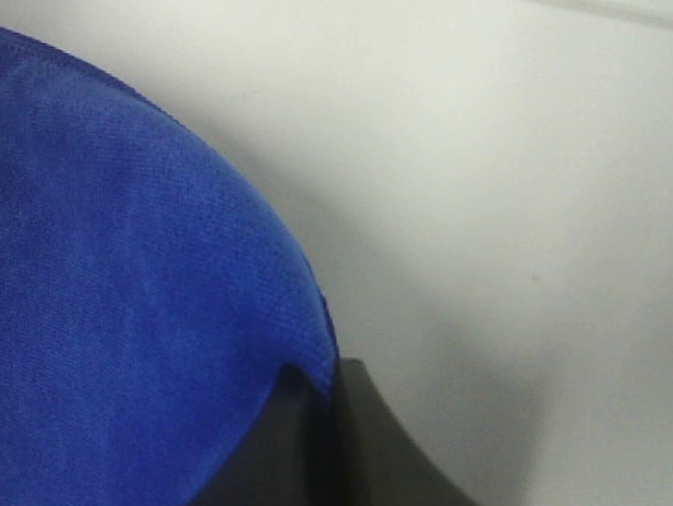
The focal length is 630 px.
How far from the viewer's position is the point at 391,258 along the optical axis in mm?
217

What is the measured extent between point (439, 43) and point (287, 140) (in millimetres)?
64

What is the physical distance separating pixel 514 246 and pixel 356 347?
0.204 feet

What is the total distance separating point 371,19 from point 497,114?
0.197 feet

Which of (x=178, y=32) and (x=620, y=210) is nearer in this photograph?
(x=620, y=210)

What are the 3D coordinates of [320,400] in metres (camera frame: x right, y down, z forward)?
(-0.003, 0.025, 0.106)

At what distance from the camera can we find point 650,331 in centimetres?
19.6

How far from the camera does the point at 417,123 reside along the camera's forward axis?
0.223 meters

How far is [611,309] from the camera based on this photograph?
0.654ft

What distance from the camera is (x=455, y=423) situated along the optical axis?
20.3 centimetres

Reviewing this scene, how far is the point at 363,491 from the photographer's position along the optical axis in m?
0.076

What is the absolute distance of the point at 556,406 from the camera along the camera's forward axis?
197mm

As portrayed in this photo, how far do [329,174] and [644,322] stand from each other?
0.112 m

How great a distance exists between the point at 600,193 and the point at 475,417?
0.082m

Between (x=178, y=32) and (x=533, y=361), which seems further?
(x=178, y=32)

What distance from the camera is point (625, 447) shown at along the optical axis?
0.191 metres

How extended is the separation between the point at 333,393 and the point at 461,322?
0.112 metres

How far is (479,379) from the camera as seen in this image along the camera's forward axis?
0.203m

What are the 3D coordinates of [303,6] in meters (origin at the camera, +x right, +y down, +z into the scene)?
(-0.013, -0.095, 0.243)

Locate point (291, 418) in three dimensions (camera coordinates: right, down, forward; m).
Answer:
(-0.007, 0.025, 0.094)
